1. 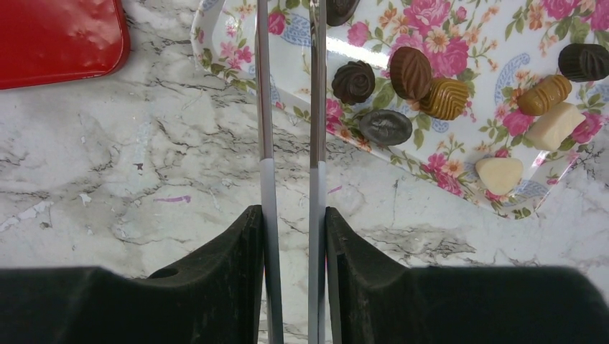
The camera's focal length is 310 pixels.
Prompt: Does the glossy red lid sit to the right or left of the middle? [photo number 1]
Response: Left

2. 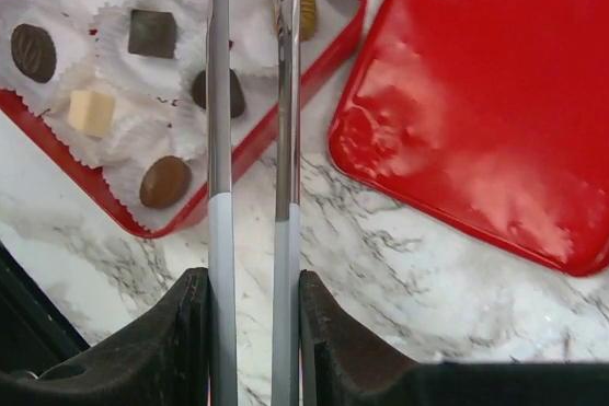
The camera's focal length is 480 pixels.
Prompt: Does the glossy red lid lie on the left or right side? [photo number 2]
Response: Right

